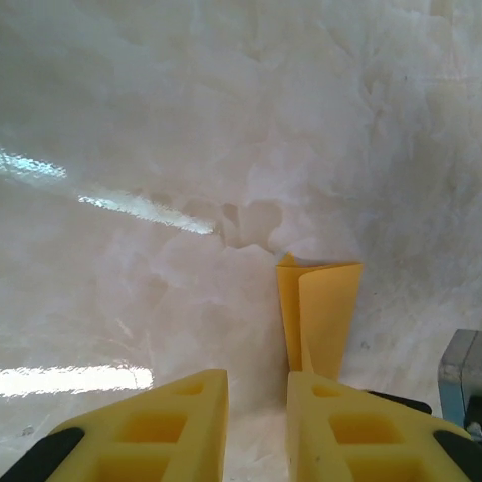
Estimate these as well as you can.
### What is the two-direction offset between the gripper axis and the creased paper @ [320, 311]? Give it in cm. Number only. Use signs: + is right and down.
[3.9, 7.6]

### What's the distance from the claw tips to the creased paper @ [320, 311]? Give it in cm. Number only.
16.2

